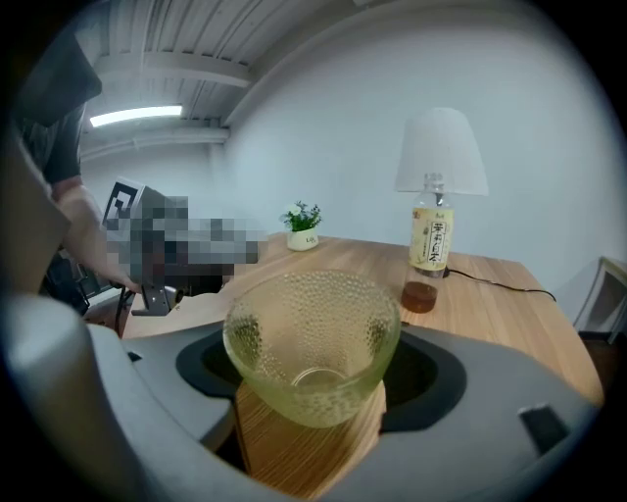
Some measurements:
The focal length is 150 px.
[request] Which has the lower depth value, the surface at x=408, y=232 or the surface at x=318, y=260?
a. the surface at x=318, y=260
b. the surface at x=408, y=232
[reply] a.
[request] Can you tell if the surface at x=403, y=228 is closer to the camera than the surface at x=277, y=112?
a. Yes
b. No
[reply] a.
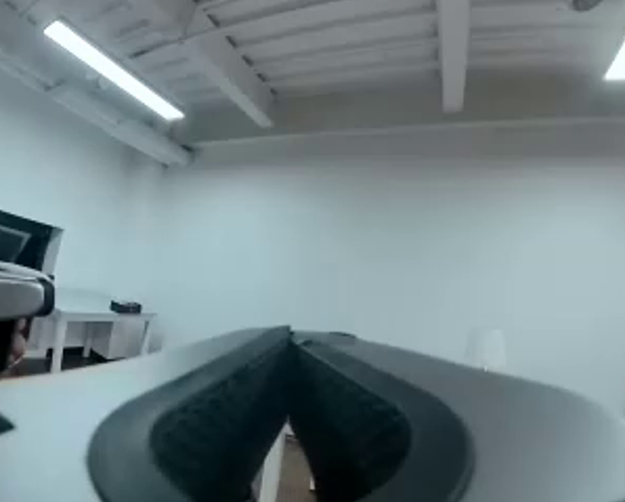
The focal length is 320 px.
[request] Which has the lower depth value, the surface at x=139, y=255 or the surface at x=451, y=36?
a. the surface at x=139, y=255
b. the surface at x=451, y=36
[reply] b.
[request] Can you tell if the surface at x=389, y=112 is closer to the camera than the surface at x=191, y=332?
a. No
b. Yes
[reply] b.
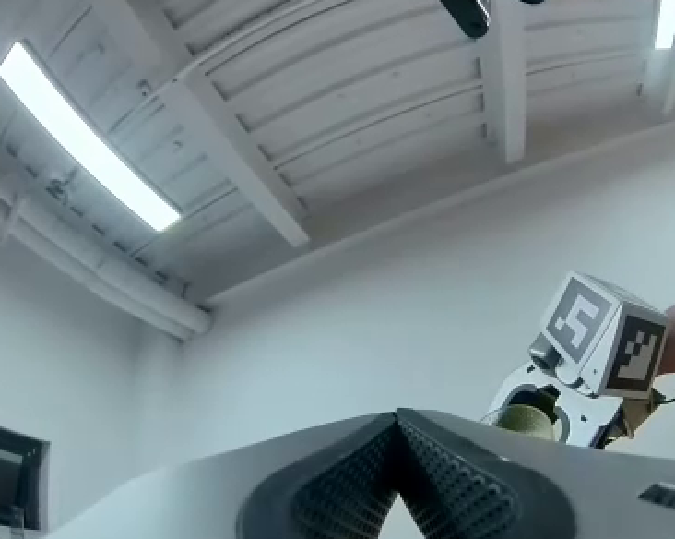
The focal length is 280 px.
[request] Which has the lower depth value, the surface at x=550, y=24 or the surface at x=220, y=323?
a. the surface at x=220, y=323
b. the surface at x=550, y=24
[reply] b.
